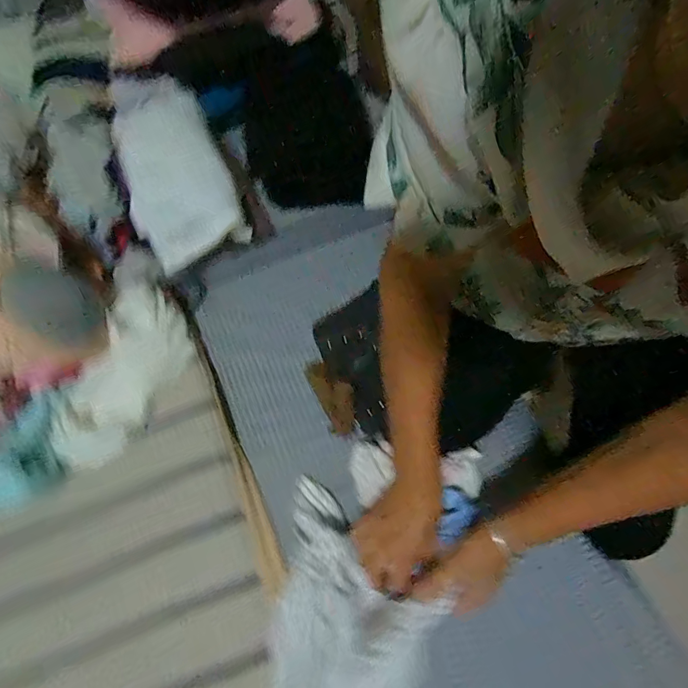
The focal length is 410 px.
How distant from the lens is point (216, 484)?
21.18 inches

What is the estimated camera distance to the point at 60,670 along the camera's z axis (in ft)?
1.541

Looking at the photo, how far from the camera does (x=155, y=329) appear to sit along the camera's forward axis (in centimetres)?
59.5

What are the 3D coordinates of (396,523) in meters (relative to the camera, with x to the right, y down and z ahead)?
(0.057, 0.195, 0.441)

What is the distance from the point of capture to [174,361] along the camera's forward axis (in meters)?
0.594

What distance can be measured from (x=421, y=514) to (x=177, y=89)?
680mm

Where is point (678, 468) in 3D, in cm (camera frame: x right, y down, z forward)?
(27.9, 10.4, 33.8)

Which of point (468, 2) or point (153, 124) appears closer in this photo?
point (468, 2)

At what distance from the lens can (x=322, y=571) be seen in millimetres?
496

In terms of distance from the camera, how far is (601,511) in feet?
1.228

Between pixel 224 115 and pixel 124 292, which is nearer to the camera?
pixel 124 292

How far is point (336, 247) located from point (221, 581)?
1.636 ft

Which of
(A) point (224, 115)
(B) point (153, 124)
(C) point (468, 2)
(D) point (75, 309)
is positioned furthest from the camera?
(A) point (224, 115)

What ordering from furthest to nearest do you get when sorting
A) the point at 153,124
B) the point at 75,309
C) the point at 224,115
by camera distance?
the point at 224,115, the point at 153,124, the point at 75,309

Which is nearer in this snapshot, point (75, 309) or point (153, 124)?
point (75, 309)

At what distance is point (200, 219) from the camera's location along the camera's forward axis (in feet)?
1.868

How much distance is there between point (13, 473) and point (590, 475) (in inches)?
25.74

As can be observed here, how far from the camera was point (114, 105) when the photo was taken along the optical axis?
601 mm

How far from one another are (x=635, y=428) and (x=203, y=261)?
0.573 m

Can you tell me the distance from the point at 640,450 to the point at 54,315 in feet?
2.219

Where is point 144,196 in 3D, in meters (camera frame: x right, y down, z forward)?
(-0.280, -0.207, 0.569)

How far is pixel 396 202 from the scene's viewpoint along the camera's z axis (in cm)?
29.3

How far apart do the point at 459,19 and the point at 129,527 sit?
0.612m
